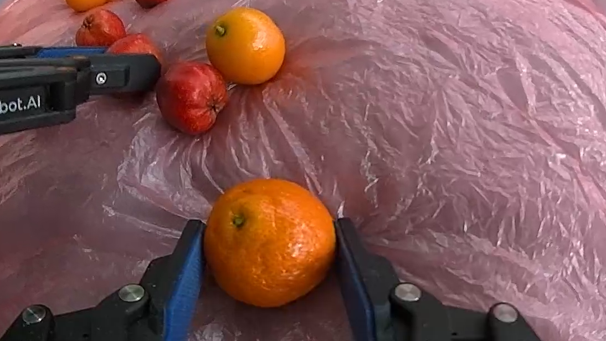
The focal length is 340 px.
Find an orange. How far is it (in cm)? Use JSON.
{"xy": [267, 232], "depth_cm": 9.2}
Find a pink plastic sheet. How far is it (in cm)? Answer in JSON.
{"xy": [452, 96], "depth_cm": 12.6}
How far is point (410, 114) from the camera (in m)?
0.12
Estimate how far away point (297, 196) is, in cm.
10.0
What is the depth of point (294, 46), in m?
0.16
